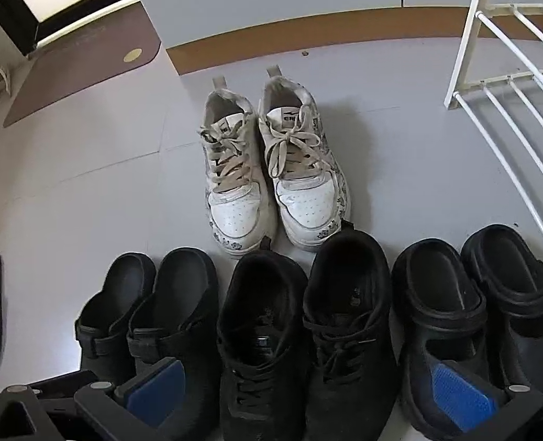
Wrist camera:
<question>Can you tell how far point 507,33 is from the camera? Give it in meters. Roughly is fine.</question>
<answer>0.69</answer>
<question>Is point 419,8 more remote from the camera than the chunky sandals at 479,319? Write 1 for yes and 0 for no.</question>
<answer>1</answer>
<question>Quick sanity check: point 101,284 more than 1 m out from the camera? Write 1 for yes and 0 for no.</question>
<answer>0</answer>
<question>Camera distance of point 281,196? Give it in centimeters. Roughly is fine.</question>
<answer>56</answer>
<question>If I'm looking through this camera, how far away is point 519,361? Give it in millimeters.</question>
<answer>366</answer>
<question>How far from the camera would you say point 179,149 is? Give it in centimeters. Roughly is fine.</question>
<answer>73</answer>
